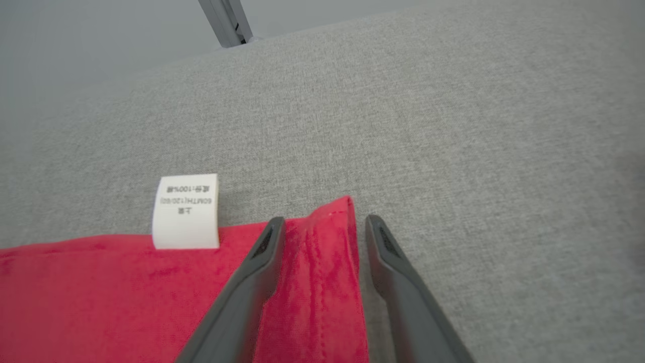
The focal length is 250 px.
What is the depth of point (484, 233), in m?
0.096
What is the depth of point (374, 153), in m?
0.124
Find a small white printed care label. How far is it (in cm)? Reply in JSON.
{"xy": [184, 215], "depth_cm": 10.1}
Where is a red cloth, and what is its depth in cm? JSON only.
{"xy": [106, 299], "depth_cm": 10.4}
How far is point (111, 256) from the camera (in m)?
0.113
